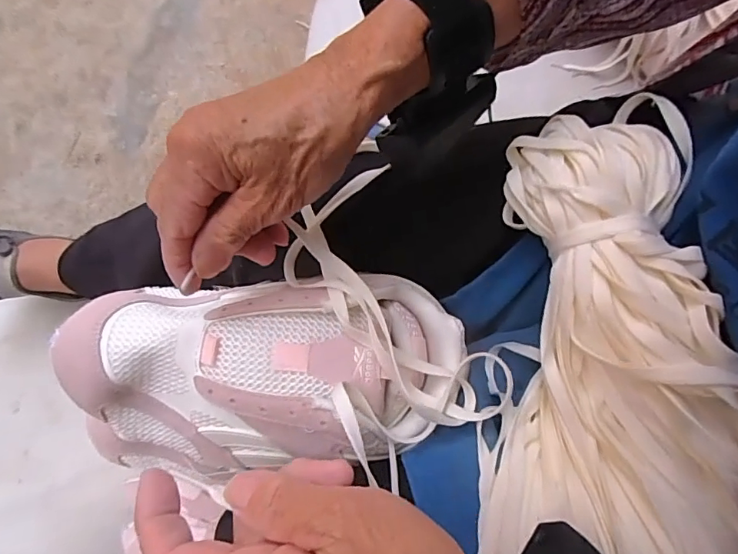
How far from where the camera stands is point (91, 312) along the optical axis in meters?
0.285

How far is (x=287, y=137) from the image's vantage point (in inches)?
8.10

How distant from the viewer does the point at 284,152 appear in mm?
208

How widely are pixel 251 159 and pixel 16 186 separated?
0.694 m

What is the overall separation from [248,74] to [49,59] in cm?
30.8

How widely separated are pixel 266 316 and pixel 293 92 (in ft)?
0.434

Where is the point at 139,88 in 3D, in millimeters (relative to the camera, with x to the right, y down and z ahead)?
(-386, -317, 821)

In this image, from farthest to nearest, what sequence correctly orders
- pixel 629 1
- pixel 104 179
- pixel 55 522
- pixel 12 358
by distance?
1. pixel 104 179
2. pixel 12 358
3. pixel 55 522
4. pixel 629 1

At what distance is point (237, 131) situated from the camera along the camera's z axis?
205 millimetres

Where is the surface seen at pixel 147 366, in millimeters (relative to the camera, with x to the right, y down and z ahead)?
(-128, 52, 282)

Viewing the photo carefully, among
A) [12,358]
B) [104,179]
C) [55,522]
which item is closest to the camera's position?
[55,522]

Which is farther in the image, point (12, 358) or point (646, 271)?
point (12, 358)

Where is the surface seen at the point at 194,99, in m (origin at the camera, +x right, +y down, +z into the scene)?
(-0.298, -0.302, 0.839)

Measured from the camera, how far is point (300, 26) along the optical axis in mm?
803

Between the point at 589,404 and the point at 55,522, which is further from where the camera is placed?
the point at 55,522

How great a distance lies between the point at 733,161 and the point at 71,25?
3.063 ft

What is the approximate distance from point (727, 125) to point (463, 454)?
0.867 ft

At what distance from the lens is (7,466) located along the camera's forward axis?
0.613 meters

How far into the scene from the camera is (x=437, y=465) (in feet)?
0.944

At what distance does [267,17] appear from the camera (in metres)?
0.826

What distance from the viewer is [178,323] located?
284mm
